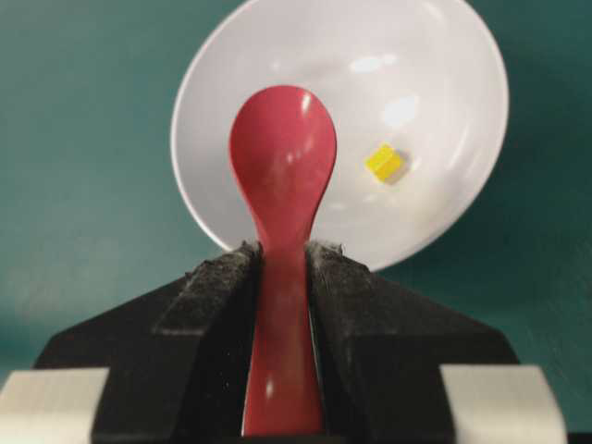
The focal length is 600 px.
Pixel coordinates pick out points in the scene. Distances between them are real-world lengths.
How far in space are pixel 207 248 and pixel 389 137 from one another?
12.0 centimetres

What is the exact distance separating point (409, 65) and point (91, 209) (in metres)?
0.209

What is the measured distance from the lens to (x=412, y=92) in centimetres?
31.7

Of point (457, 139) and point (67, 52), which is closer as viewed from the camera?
point (457, 139)

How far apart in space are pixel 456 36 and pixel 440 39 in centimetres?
1.2

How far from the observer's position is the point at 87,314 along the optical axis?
1.178 ft

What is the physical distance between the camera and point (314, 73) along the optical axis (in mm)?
337

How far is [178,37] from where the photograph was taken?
1.272 feet

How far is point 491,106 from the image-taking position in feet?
0.863

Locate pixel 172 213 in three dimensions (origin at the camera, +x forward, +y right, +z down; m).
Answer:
(0.357, -0.071, -0.011)

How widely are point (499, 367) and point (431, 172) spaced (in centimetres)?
22.6

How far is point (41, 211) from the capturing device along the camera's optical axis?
38.4 centimetres

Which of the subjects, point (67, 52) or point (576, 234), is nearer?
point (576, 234)

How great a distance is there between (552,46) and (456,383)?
29.0cm

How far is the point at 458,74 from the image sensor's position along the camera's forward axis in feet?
0.959

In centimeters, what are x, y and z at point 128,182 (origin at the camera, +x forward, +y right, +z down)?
(37.1, -10.1, -3.0)

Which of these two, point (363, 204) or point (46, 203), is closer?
point (363, 204)

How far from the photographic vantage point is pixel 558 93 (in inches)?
12.21

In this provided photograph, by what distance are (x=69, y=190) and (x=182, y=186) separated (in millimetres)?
138

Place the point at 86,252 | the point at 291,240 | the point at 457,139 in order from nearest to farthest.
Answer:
the point at 291,240 → the point at 457,139 → the point at 86,252

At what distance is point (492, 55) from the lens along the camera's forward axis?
0.862ft

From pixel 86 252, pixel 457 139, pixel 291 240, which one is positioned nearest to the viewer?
pixel 291 240

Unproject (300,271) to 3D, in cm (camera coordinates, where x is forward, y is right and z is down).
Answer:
(16.0, 0.2, 1.1)
